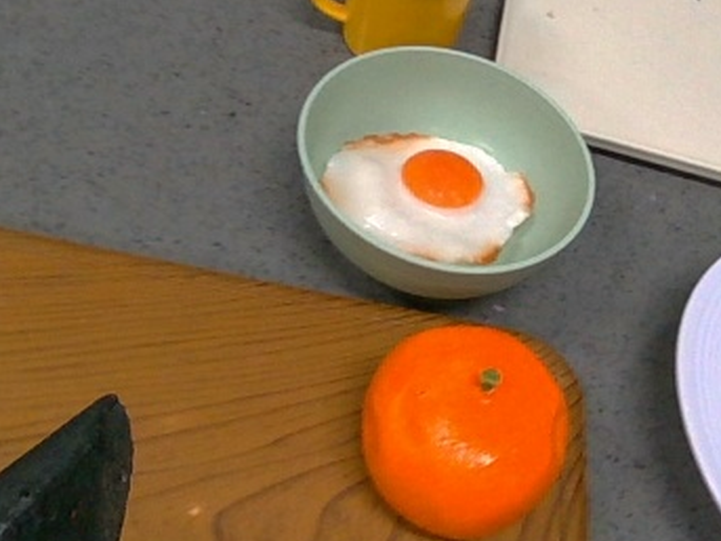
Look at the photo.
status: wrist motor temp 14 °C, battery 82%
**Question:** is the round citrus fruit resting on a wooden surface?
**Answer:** yes, it is

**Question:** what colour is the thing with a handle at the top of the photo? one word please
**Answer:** yellow

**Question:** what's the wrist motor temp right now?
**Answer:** the wrist motor temp is 14 °C.

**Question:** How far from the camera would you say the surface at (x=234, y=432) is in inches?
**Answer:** Close to 12.6 inches.

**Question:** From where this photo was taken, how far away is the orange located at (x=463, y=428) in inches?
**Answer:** It's 10.8 inches away.

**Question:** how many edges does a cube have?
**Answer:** twelve edges

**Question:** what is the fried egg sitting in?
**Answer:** a pale green bowl

